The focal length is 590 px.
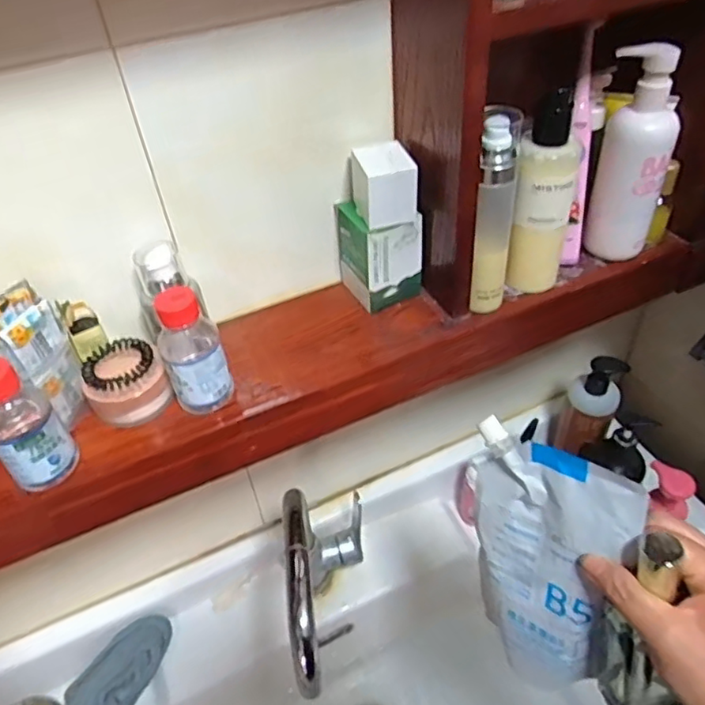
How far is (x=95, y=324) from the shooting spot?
0.48 meters

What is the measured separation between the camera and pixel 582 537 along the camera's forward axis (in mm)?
395

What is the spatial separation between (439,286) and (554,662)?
302mm

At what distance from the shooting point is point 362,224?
0.48m

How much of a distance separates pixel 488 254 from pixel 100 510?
0.37 m

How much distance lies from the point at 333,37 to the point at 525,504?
0.38 meters

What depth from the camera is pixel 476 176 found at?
1.425 ft

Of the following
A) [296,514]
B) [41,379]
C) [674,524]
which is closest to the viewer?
[674,524]

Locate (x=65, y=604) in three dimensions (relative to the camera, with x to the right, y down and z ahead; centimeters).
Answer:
(-33.3, 29.0, 70.2)

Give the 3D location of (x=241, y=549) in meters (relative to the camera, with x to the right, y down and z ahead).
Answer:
(-0.142, 0.250, 0.771)

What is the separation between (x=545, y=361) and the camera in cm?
90.0

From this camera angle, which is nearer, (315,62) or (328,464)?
(315,62)

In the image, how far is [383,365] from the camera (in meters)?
0.51

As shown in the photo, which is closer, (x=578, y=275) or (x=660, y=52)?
(x=660, y=52)

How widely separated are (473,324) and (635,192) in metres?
0.18

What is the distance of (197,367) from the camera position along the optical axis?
435mm

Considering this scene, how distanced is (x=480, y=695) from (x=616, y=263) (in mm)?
570

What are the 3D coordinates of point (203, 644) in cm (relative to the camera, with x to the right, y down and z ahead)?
(-18.4, 35.9, 75.4)

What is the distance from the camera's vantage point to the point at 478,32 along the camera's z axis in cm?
36.1

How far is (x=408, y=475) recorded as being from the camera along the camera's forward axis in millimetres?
837

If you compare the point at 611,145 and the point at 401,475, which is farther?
the point at 401,475

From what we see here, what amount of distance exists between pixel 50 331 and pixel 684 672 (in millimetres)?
452

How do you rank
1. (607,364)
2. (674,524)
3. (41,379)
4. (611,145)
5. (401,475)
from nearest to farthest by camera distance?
(674,524) < (41,379) < (611,145) < (607,364) < (401,475)
